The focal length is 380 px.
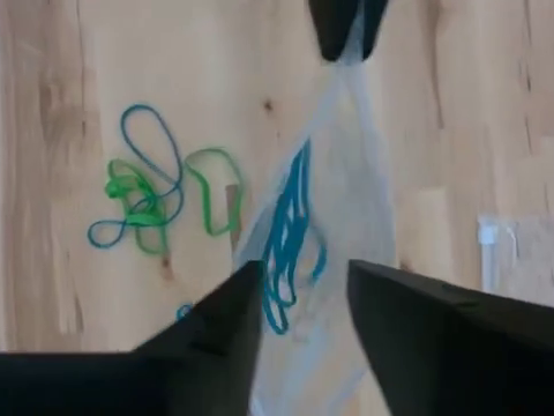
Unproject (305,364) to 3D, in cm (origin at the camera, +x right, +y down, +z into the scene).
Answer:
(2.2, 12.1, 28.9)

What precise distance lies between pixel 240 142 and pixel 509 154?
219 mm

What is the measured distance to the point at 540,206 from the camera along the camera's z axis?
12.21 inches

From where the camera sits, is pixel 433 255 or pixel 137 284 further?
pixel 433 255

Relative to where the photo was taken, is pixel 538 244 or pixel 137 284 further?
pixel 538 244

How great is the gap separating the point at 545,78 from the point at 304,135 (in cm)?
20.9

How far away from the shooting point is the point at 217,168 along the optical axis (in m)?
0.287

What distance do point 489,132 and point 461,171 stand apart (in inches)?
1.61

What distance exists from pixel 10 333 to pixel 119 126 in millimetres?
173

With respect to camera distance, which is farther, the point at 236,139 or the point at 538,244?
the point at 538,244

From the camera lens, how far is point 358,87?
0.978ft

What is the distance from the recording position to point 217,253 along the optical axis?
0.285 m

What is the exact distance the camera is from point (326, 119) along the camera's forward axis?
11.62 inches

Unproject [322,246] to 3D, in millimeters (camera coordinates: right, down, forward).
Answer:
(35, 30, 292)

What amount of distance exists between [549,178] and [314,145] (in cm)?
19.8

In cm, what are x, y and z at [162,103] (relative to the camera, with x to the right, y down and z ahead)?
(-8.8, -8.0, 28.4)

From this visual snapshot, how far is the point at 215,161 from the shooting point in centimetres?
28.7

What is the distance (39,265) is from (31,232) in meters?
0.025

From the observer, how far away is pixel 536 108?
0.312 m

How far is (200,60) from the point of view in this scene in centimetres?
28.7

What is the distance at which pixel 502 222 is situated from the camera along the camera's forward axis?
30.7 cm
